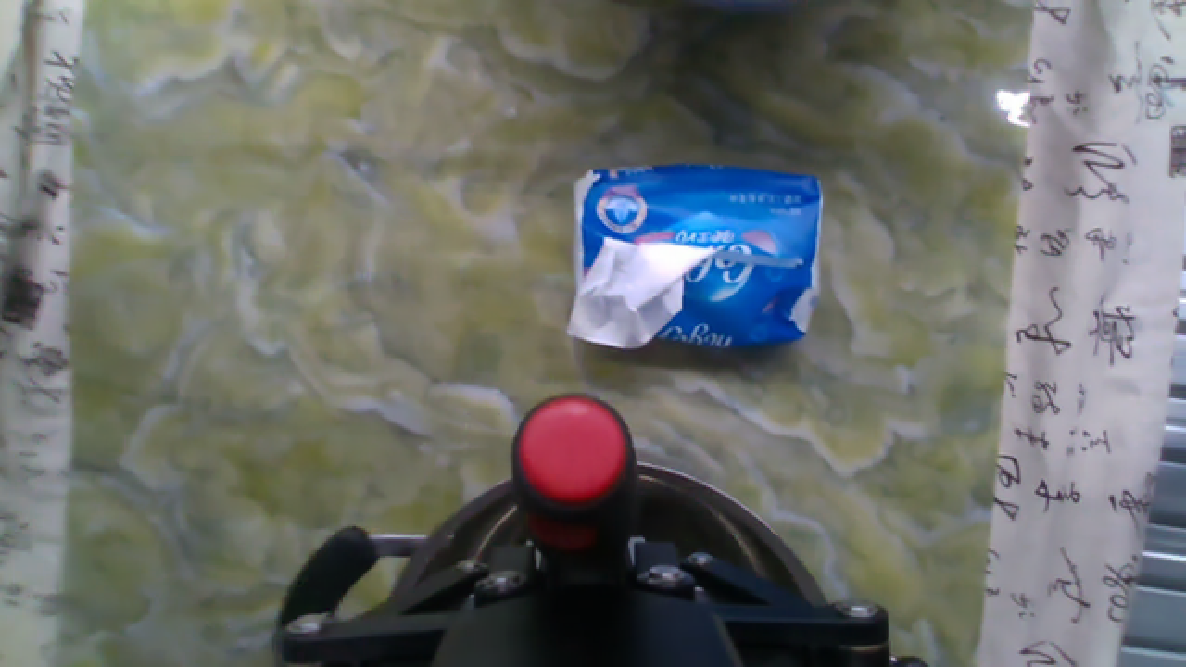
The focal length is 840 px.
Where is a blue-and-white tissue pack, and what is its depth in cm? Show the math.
Pixel: (697, 234)
Opposite edges: (575, 252), (815, 263)
Apparent size = √((815 − 575)² + (263 − 252)²) = 240 px
Real size ≈ 14.1 cm
Depth = focal length × real size ÷ apparent size = 840 × 14.1 ÷ 240 = 49.4 cm
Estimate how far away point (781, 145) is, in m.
0.529
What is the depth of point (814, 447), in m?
0.532
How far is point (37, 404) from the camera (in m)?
0.555
